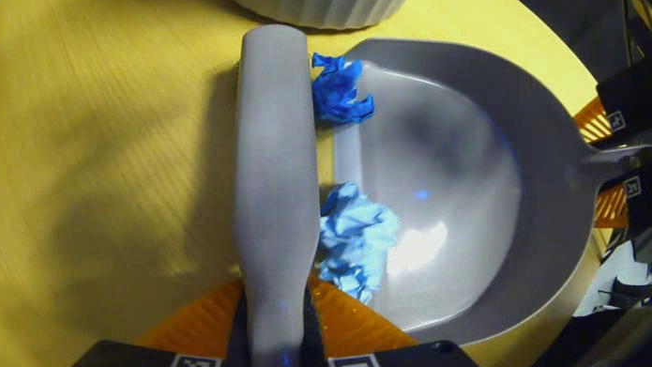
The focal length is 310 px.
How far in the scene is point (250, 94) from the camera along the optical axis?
12.9 cm

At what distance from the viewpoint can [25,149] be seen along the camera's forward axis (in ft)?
0.437

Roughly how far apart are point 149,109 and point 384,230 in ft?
0.549

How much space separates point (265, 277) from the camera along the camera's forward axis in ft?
0.359

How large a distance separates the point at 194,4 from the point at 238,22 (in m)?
0.048

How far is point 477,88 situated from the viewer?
196 mm

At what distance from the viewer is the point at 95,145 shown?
15.1cm

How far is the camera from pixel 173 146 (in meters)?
0.165

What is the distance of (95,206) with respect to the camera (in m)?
0.143

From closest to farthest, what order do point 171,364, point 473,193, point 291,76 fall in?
point 171,364 → point 291,76 → point 473,193

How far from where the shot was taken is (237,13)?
19.7 cm

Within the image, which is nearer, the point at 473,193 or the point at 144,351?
the point at 144,351

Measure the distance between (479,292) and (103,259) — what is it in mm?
238

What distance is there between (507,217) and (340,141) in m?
0.139

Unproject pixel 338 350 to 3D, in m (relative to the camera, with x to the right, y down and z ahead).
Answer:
(0.007, 0.065, 0.089)

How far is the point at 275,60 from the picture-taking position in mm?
136

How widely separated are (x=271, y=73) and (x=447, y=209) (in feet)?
0.465

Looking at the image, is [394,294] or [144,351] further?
[394,294]

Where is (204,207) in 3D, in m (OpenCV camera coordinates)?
(-0.068, 0.017, 0.161)

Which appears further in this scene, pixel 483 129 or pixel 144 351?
pixel 483 129

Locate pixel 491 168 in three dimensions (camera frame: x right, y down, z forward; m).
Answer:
(0.123, -0.009, 0.198)

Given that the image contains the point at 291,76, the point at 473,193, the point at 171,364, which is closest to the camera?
the point at 171,364

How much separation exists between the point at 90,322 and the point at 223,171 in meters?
0.146
